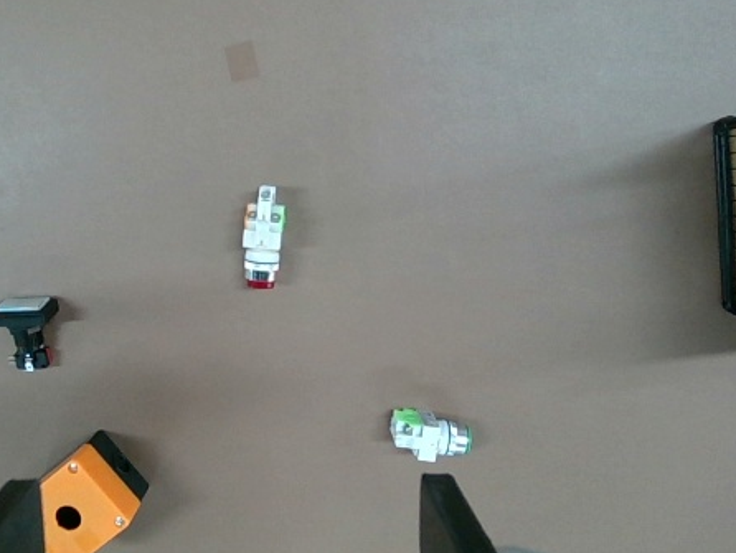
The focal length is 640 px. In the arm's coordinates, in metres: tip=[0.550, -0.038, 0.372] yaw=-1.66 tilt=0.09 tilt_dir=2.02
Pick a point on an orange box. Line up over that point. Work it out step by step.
Orange box: pixel (88, 505)
Going straight down, the gripper lands at: (299, 262)
Gap right in the image ≈ -0.171 m
Gap up in the image ≈ -0.187 m
Image right, in the arm's axes = (cos(yaw), sin(yaw)) = (cos(-1.66), sin(-1.66)) = (-0.089, -0.996)
Image up, in the arm's axes = (-sin(yaw), cos(yaw)) = (0.996, -0.089)
Move = gap right · image right + gap up · image up = -0.171 · (-0.089, -0.996) + (-0.187) · (0.996, -0.089) = (-0.171, 0.187) m
Goal = tip + move = (0.550, -0.038) + (-0.171, 0.187) = (0.379, 0.149) m
Distance to move = √((-0.171)² + 0.187²) = 0.253 m
Lined up to begin with (within 0.02 m)? 0.253 ≥ 0.02, so no
